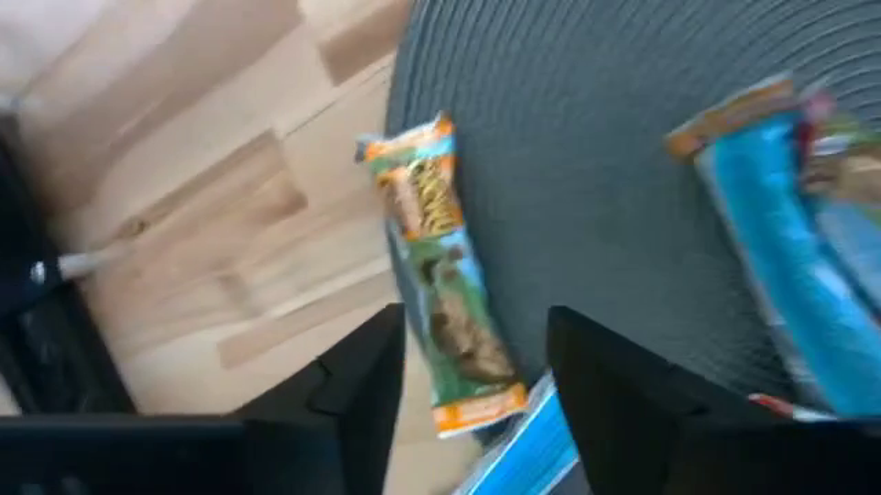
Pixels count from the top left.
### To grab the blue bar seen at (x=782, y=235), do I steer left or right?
right

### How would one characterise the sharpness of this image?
Soft and somewhat blurry.

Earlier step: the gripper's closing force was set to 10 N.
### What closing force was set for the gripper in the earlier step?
The gripper's closing force was set to 10 N.

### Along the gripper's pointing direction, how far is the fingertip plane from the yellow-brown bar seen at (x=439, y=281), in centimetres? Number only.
8.4

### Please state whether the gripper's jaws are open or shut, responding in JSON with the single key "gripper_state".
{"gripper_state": "open"}

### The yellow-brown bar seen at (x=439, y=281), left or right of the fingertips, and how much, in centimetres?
left by 1.2

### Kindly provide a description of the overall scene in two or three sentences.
The photograph shows a light wooden surface on which a dark grey item with concentric ridges is resting. A slim packet with orange ends lies across the edge of the grey item, and further colourful packets, some of them bright blue, are visible towards the right. Two dark gripper jaws extend into view from the bottom of the frame.

